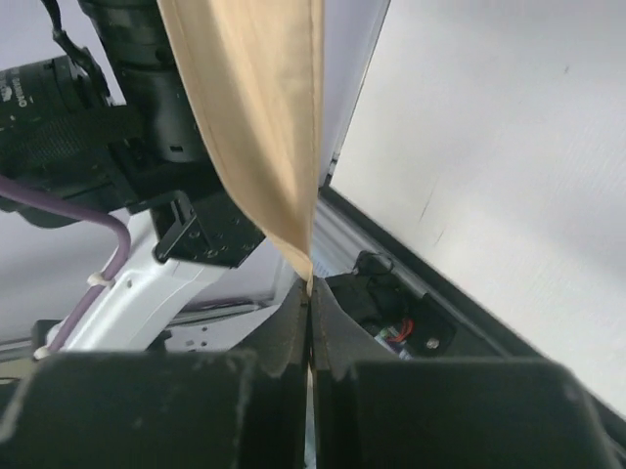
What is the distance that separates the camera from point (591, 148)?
14.75 inches

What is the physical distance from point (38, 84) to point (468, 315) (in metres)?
0.49

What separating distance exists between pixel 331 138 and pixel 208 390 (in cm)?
72.8

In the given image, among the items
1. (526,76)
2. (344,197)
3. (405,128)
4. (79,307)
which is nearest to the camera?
(79,307)

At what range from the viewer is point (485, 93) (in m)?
0.46

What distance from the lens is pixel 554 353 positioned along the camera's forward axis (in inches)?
16.13

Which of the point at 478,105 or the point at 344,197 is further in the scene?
the point at 344,197

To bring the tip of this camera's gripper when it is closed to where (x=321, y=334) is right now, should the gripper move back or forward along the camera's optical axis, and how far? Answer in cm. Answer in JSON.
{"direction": "back", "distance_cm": 6.0}

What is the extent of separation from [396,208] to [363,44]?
0.982 feet

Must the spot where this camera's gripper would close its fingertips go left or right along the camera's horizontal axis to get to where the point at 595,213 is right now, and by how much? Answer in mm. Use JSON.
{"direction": "right", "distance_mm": 280}

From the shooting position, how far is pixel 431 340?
52.1 centimetres

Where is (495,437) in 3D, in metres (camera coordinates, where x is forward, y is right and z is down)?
(0.029, 0.014, 0.015)

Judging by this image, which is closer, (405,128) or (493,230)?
(493,230)

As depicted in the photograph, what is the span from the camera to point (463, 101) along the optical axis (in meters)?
0.48

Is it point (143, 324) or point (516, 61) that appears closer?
point (143, 324)

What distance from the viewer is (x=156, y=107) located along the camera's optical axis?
165 mm

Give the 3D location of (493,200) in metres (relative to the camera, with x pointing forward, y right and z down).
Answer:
(0.457, 0.216, -0.047)

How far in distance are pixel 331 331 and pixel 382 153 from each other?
0.54 m

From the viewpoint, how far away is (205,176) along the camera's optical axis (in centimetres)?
19.5

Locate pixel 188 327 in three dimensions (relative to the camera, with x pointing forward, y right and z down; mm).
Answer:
(410, -136, 95)

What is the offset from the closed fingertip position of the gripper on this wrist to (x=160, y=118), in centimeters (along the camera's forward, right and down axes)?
(2.0, -6.7, -7.2)

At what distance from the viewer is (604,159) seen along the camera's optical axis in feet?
1.20

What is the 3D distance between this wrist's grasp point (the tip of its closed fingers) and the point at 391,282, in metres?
0.44

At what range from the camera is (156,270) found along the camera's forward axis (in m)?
0.23

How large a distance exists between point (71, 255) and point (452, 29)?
63.9cm

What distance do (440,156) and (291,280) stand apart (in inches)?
16.50

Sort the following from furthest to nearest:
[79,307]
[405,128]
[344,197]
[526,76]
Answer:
[344,197] > [405,128] > [526,76] > [79,307]
